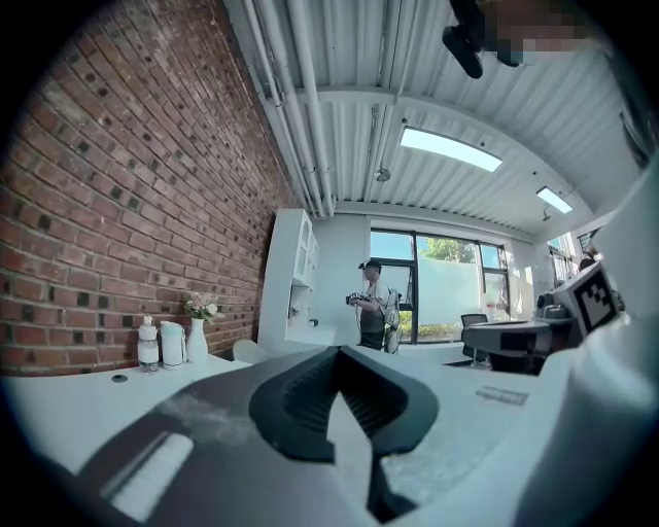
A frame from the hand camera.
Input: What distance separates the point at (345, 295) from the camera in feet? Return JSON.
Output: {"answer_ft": 7.6}
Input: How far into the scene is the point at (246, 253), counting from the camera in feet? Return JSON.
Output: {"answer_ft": 3.5}
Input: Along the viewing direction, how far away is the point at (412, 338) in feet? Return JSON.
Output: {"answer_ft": 7.9}
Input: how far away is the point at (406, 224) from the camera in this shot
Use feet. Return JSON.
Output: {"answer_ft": 8.8}
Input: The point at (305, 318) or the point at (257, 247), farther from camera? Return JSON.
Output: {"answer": "point at (305, 318)"}
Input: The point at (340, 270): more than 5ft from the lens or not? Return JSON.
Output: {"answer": true}
